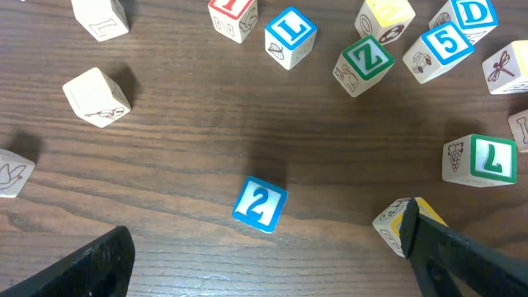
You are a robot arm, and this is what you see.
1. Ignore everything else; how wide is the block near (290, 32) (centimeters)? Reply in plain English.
From the image, the width of the block near (290, 32) is estimated at 4.1 centimeters.
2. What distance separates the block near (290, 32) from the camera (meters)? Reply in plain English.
In this image, the depth of the block near (290, 32) is roughly 0.206 meters.
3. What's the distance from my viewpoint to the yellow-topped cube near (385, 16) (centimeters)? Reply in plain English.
From the viewpoint of this photo, the yellow-topped cube near (385, 16) is 21.0 centimeters away.
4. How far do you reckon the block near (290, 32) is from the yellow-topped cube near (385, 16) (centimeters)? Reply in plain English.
The distance from the block near (290, 32) to the yellow-topped cube near (385, 16) is 7.7 centimeters.
